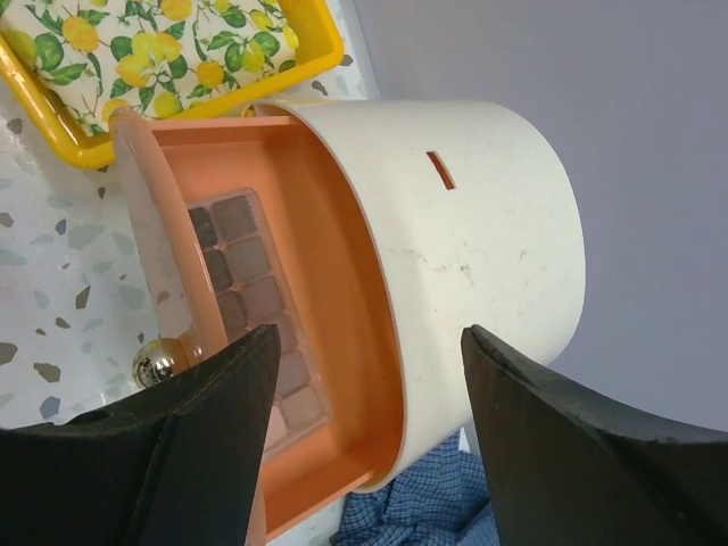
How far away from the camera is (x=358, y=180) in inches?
7.34

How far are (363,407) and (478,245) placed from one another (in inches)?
4.65

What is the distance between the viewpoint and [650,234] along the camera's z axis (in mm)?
337

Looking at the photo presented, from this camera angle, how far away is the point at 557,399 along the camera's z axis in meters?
0.08

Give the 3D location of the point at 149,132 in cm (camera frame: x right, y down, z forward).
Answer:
(-8.3, -5.5, 16.4)

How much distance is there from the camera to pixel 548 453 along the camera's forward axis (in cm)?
7.6

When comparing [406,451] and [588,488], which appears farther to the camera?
[406,451]

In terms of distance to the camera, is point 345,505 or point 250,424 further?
point 345,505

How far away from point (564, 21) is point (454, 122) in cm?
16.0

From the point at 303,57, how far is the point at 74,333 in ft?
0.99

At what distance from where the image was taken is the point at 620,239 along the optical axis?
0.36m

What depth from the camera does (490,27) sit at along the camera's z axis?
14.62 inches

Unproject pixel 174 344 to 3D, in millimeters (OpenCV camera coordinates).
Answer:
(-78, 25, 174)

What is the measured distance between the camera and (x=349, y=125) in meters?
0.21

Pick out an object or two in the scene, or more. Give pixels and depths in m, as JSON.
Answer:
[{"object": "brown palette", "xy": [245, 284], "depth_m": 0.214}, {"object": "orange drawer", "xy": [330, 262], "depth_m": 0.252}]

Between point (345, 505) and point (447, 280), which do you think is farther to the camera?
point (345, 505)

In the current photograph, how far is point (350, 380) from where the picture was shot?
0.26 metres

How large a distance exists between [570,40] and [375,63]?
8.72 inches
